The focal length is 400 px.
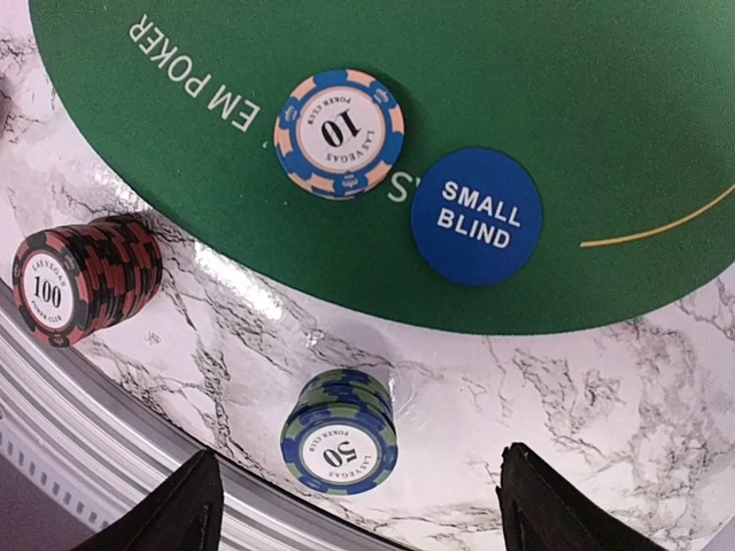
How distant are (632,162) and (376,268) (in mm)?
115

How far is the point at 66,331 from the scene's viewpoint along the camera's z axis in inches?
4.17

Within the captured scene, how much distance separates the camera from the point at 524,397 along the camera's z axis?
0.158 m

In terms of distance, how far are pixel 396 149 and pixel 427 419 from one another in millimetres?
111

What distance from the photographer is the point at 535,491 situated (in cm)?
7.2

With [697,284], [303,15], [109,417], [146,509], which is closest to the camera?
[146,509]

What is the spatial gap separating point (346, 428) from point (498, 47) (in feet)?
0.474

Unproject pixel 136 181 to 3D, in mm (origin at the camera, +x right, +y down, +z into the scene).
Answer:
(-87, -35, 136)

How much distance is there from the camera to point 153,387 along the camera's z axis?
160mm

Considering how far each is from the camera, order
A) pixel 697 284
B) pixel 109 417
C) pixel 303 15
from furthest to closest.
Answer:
1. pixel 109 417
2. pixel 697 284
3. pixel 303 15

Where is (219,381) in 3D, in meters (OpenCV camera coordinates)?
(-0.059, 0.046, 0.158)

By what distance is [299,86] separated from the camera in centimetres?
11.5

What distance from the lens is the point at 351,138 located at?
119 mm

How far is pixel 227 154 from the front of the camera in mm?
134

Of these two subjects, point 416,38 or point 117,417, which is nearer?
point 416,38

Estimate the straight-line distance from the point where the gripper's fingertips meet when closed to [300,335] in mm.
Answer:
69

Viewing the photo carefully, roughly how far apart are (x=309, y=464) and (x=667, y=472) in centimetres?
22.4

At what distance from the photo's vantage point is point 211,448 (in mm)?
170

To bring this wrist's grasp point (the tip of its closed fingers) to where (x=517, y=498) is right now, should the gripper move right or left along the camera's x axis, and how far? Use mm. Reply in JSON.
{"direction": "right", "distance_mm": 38}

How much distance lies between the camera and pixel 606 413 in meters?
0.161

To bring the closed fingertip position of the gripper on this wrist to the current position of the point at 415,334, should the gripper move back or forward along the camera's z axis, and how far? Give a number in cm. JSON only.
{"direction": "forward", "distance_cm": 5.8}

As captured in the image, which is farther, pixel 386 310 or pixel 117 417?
pixel 117 417

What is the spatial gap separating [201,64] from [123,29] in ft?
0.144

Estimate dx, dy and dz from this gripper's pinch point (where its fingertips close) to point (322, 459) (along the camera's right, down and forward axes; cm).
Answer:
(-1.3, 1.2, 3.2)

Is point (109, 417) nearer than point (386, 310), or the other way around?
point (386, 310)

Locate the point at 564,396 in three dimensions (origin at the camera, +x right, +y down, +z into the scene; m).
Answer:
(0.094, 0.056, 0.158)

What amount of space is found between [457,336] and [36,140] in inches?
8.14
